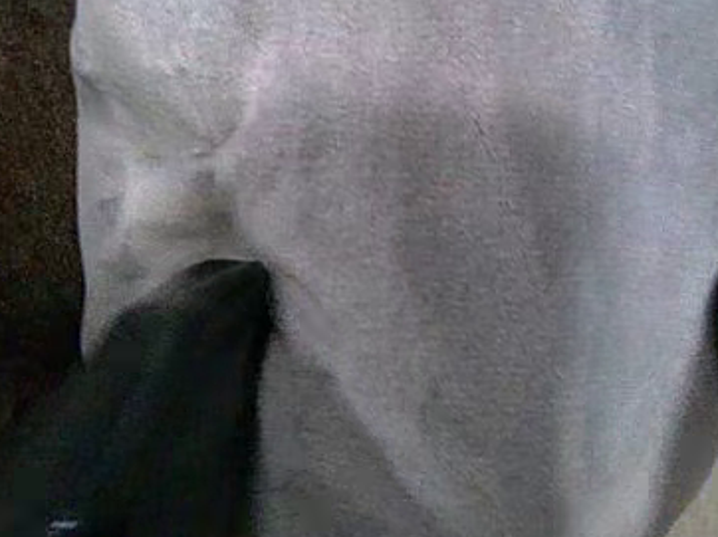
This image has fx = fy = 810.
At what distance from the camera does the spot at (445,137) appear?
around 7.8 cm

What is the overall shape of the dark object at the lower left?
It is wide at the bottom and narrows toward a blunt top.

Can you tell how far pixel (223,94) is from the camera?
around 8.5 cm

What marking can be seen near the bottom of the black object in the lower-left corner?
There is a small, short whitish mark on it.

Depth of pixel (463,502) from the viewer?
around 8.5 cm

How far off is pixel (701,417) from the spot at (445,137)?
around 4.8 cm

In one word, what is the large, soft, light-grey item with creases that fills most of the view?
Cloth

